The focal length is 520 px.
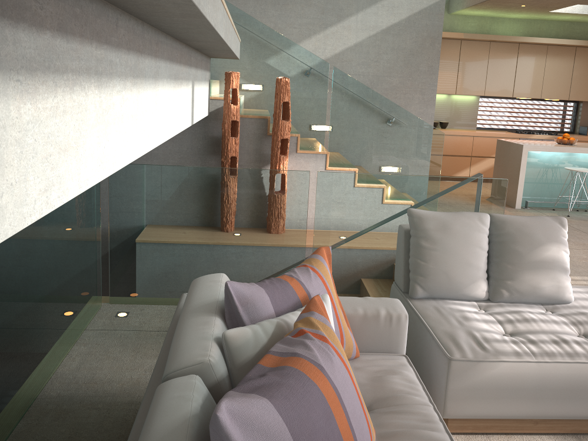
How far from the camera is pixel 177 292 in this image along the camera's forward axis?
364 cm

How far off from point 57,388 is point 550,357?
7.70 ft

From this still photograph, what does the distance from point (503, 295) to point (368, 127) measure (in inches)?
117

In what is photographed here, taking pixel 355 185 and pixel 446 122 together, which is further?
pixel 446 122

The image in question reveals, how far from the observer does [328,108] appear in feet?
22.2

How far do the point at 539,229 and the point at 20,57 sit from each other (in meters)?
2.79

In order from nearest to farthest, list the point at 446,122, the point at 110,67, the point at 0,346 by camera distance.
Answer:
the point at 110,67 → the point at 0,346 → the point at 446,122

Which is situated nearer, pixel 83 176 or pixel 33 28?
pixel 33 28

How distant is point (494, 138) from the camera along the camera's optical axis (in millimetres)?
9121

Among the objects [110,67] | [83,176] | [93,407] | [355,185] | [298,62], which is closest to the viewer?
[83,176]

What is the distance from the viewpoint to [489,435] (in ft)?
8.18

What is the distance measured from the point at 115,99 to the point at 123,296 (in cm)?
213

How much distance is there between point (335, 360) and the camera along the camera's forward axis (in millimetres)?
1503

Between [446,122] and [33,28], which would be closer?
[33,28]

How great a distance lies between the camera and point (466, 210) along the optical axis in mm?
3628

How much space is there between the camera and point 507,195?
24.7 feet

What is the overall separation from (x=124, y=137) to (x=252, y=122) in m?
3.51

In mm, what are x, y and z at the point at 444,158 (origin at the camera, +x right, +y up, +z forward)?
(2666, 1094, 9151)

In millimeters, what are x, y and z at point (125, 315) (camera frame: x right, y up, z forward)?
(-1105, -620, 3465)

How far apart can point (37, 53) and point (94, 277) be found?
2470 millimetres

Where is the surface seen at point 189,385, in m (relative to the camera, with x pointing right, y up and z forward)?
(-0.27, -0.43, 1.41)

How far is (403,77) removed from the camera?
674cm

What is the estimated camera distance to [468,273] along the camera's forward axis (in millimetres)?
2937
